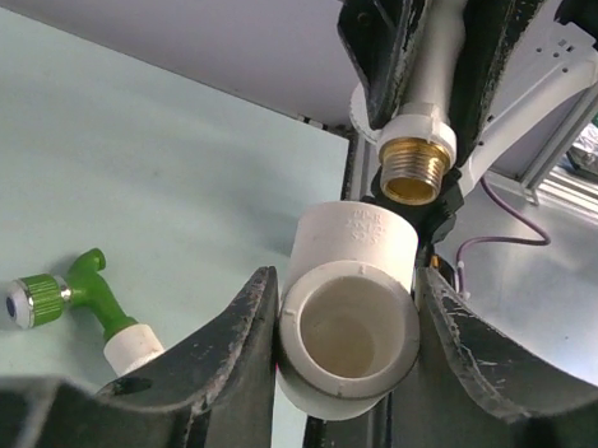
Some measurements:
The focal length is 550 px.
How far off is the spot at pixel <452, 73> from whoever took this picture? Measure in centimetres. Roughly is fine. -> 20 cm.
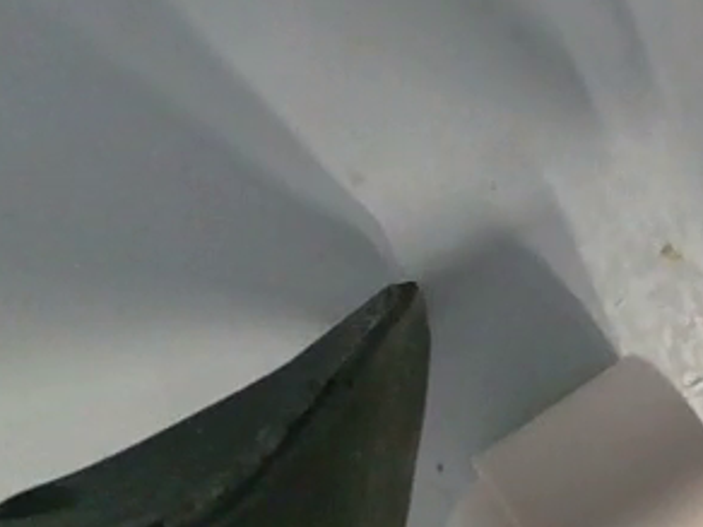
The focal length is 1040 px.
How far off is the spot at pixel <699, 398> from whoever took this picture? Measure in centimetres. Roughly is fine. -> 18 cm.
